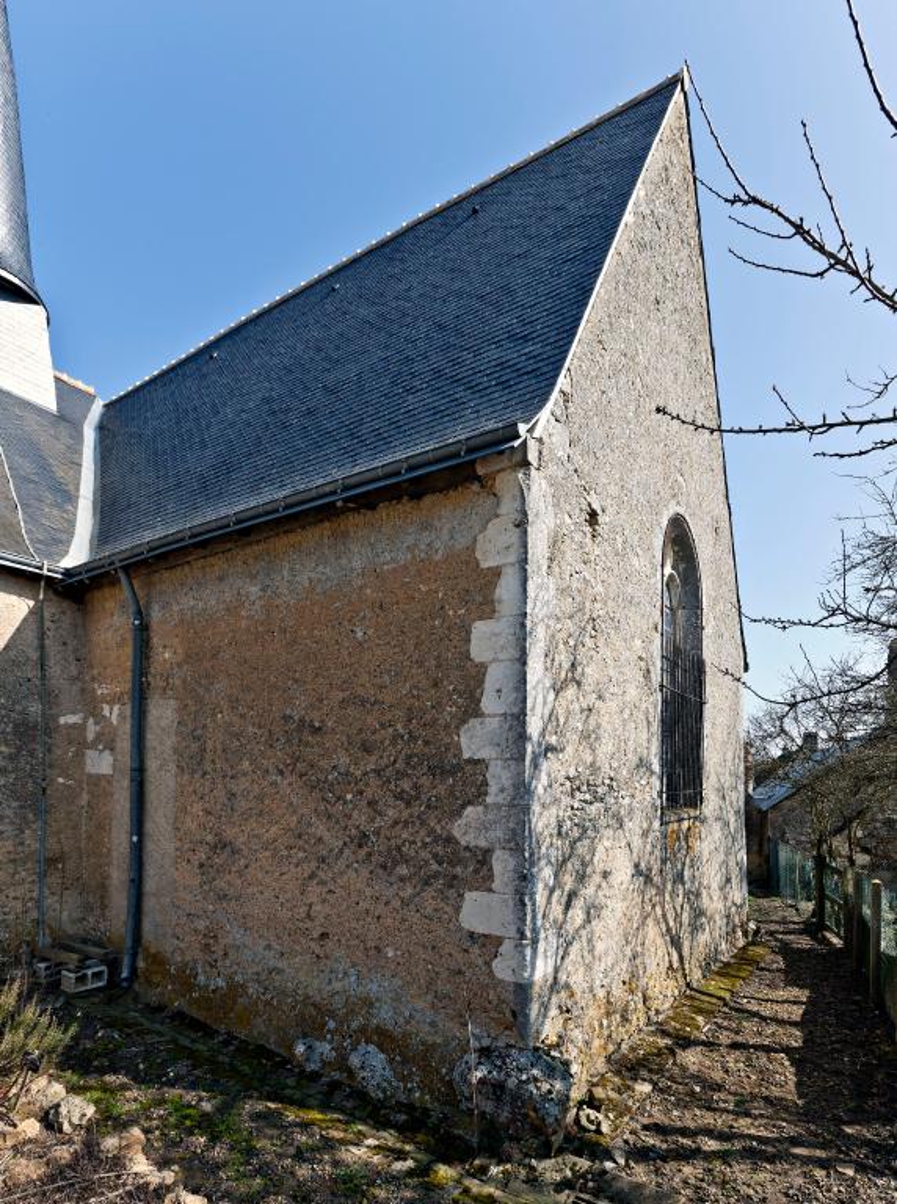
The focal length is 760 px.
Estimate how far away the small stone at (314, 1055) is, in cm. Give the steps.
Endpoints: (294, 1055), (335, 1055)
Real span ≈ 26.3 cm
Span in the image = 335 − 294 = 41 px
Distance = focal length × real span / span in the image = 760 × 26.3 / 41 = 487.5 cm
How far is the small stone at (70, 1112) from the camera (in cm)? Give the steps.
Endpoints: (45, 1114), (95, 1114)
Real span ≈ 26.5 cm
Span in the image = 95 − 45 = 50 px
Distance = focal length × real span / span in the image = 760 × 26.5 / 50 = 402.8 cm
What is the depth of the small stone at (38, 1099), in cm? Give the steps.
Endpoints: (19, 1117), (61, 1081)
Real span ≈ 30.3 cm
Span in the image = √((61 − 19)² + (1117 − 1081)²) = 55 px
Distance = focal length × real span / span in the image = 760 × 30.3 / 55 = 418.7 cm
